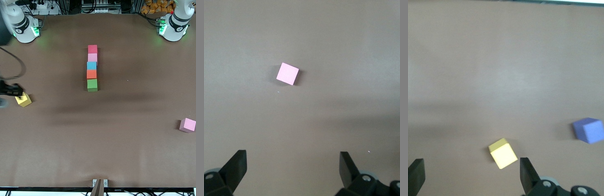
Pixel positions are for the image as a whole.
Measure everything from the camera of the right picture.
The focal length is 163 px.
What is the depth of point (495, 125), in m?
0.545
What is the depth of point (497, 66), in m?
0.535
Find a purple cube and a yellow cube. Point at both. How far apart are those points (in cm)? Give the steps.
Purple cube: pixel (589, 130), depth: about 49.8 cm
Yellow cube: pixel (503, 153), depth: about 48.9 cm
Gap in the image plane: about 27.8 cm
Depth gap = 49.8 - 48.9 = 0.9 cm
Total distance = sqrt(gap in the image plane^2 + depth gap^2) = sqrt(27.8^2 + 0.9^2) = 27.8 cm
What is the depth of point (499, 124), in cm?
54.6
